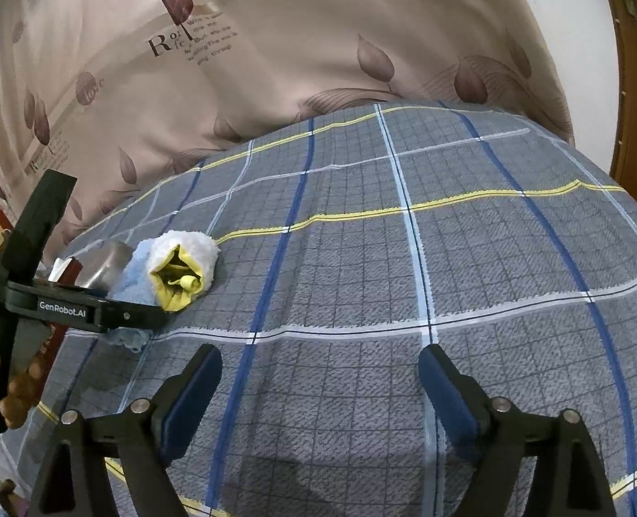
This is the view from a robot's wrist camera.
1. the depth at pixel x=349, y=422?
0.109 metres.
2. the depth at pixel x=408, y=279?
0.163 metres.
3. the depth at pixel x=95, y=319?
0.135 metres.
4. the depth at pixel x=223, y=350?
0.162 metres.
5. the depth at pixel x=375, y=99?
0.400 metres.
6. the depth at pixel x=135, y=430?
0.054 metres.
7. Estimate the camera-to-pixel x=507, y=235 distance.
0.159 metres.
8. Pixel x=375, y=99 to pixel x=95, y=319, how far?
0.464 metres.
